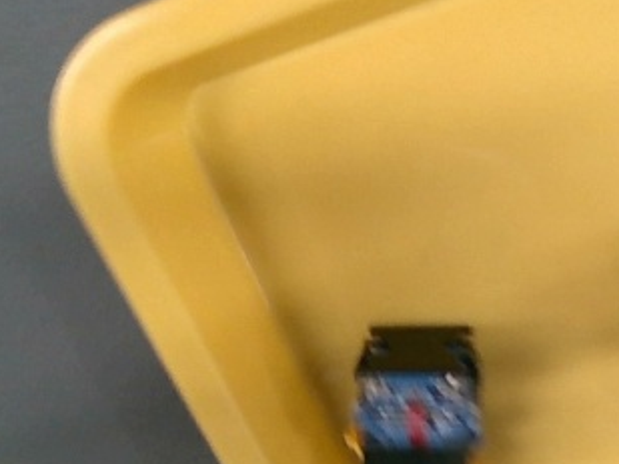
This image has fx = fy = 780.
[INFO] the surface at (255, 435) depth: 9.3 inches.
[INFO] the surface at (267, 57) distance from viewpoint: 8.4 inches.
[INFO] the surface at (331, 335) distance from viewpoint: 9.8 inches.
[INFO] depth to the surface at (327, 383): 10.0 inches.
